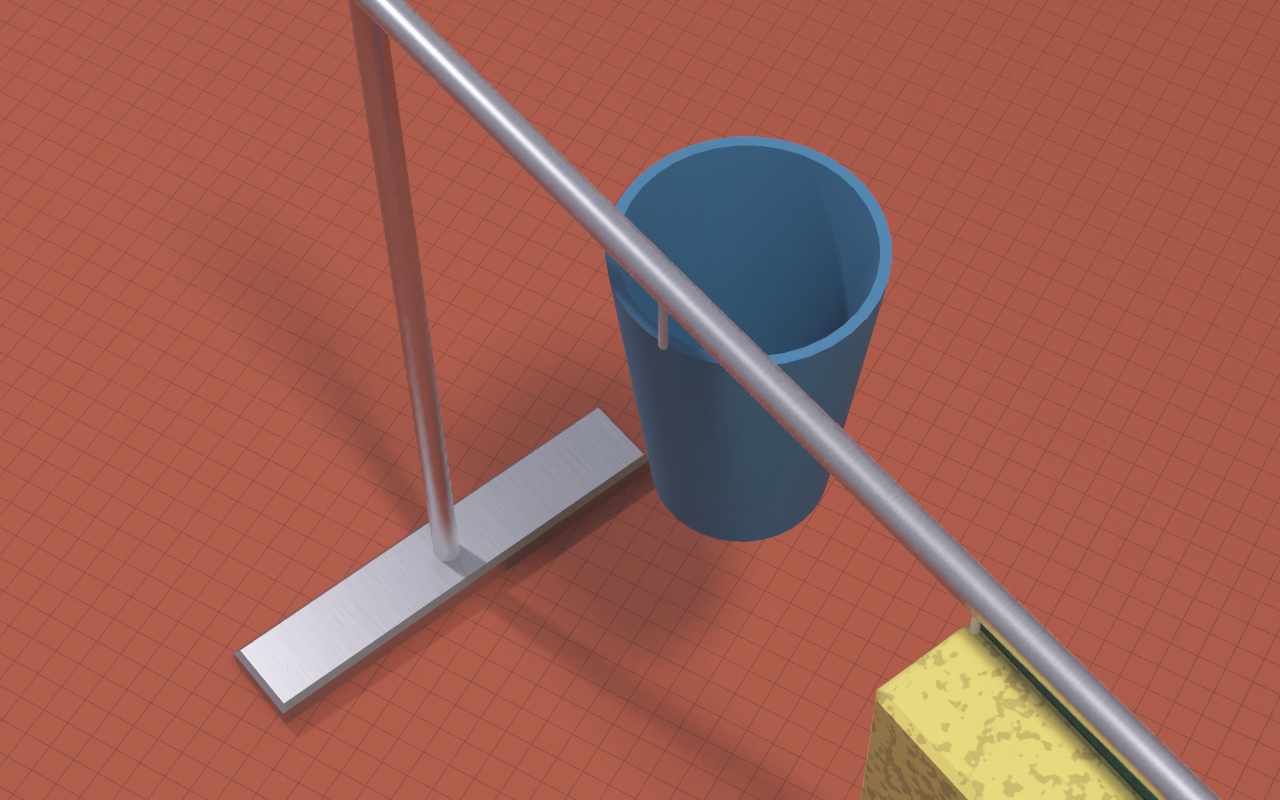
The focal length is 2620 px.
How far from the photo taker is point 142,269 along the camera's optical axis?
99.7cm

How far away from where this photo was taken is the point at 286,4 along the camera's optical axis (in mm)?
1070

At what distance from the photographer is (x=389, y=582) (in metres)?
0.91

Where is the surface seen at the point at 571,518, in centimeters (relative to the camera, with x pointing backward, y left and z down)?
(-92.5, 2.4, 4.2)

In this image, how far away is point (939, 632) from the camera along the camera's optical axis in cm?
90.6

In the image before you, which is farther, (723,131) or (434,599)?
(723,131)

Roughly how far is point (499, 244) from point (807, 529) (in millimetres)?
171

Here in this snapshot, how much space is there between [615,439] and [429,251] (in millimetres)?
119

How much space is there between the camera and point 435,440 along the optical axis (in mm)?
846

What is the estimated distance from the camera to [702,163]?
0.68 meters

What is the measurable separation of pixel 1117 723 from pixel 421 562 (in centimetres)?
40.2

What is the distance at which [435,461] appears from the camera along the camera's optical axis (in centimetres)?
85.6

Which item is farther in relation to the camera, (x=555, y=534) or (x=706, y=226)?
(x=555, y=534)

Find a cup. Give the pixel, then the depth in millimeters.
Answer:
[782,289], 714 millimeters

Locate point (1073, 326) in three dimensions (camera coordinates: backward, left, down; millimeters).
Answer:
(-977, -162, -27)

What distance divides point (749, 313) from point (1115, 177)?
33.4 cm

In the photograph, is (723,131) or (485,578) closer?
(485,578)

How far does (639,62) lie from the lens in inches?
41.36
